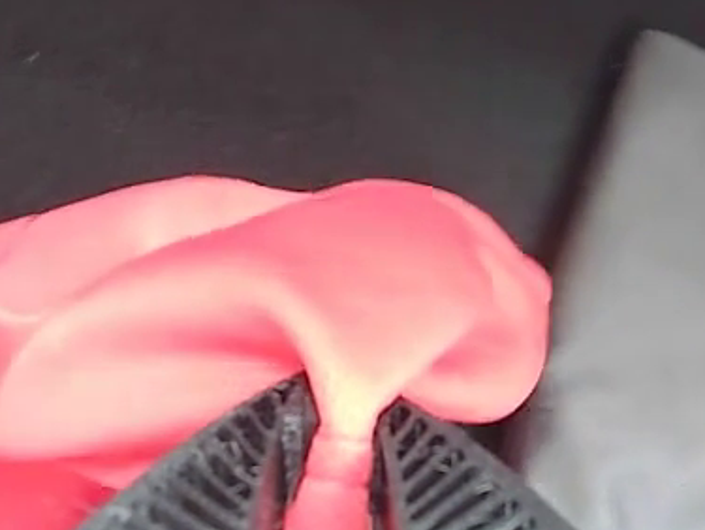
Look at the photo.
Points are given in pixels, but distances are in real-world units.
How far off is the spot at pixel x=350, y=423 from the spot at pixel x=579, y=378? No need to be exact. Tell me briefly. Somewhere around 5 inches.
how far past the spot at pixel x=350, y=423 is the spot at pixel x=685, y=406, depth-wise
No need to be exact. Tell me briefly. Roughly 4 inches farther from the camera.
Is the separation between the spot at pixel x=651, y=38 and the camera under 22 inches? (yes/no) yes
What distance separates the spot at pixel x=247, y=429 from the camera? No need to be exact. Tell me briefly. Somewhere near 5 inches.
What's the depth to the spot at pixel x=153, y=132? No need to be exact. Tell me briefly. Its depth is about 10 inches.
